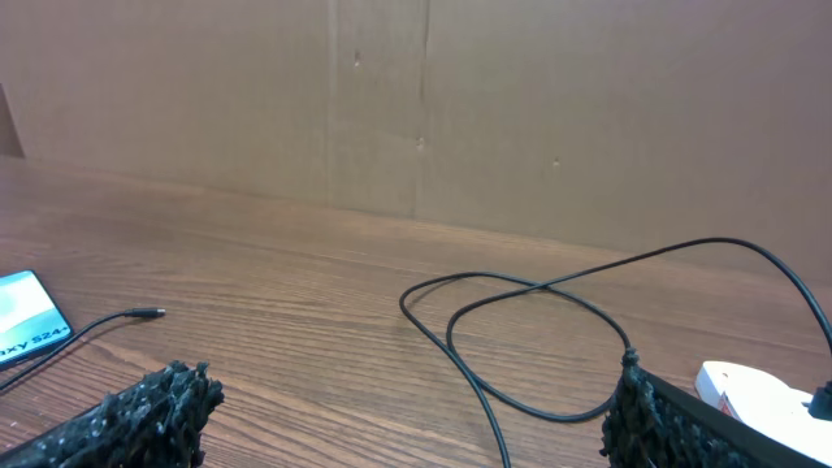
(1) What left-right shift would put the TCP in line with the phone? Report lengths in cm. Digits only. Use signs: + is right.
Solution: -33.3
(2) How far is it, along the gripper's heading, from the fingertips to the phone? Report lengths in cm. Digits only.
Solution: 22.5
